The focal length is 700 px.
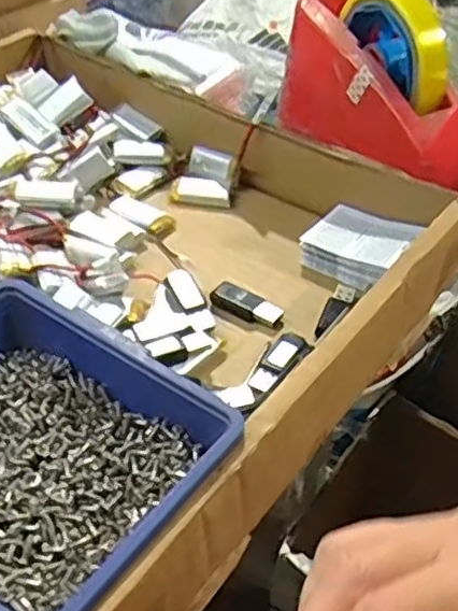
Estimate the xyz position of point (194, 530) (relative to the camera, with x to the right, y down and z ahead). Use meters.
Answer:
(-0.013, 0.086, 0.259)

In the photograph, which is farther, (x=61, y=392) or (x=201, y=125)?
(x=201, y=125)

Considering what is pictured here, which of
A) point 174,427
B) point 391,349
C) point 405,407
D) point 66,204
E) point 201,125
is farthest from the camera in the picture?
point 405,407

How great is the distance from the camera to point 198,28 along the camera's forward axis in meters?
1.333

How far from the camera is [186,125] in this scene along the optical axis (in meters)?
0.531

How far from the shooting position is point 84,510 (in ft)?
0.924

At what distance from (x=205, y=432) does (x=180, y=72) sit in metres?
0.337

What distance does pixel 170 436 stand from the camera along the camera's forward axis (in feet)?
0.982

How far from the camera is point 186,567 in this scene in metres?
0.263

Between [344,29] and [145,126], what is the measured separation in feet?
0.517

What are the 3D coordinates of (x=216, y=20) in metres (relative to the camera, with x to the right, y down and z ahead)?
(-0.020, -0.503, 1.325)

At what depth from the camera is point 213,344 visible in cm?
37.7

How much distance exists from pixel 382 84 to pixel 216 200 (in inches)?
5.19

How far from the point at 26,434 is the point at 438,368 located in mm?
751

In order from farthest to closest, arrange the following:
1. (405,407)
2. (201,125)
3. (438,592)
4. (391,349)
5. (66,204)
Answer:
(405,407) → (201,125) → (66,204) → (391,349) → (438,592)

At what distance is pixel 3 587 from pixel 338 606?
0.408 feet

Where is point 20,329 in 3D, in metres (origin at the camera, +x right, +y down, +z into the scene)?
(-0.097, 0.012, 0.332)

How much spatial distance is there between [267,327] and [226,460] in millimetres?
141

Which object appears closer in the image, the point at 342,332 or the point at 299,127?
the point at 342,332

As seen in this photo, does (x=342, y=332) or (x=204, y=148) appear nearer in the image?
(x=342, y=332)

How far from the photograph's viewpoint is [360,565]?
0.200 m

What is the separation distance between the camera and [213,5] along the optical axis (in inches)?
53.07

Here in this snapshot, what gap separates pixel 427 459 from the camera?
32.24 inches
